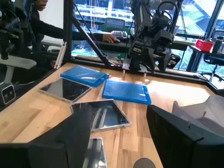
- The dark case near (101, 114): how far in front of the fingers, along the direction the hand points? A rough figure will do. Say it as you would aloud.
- Eleven inches
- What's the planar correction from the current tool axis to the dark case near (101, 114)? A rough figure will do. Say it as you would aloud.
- Left: one inch; down: seven inches
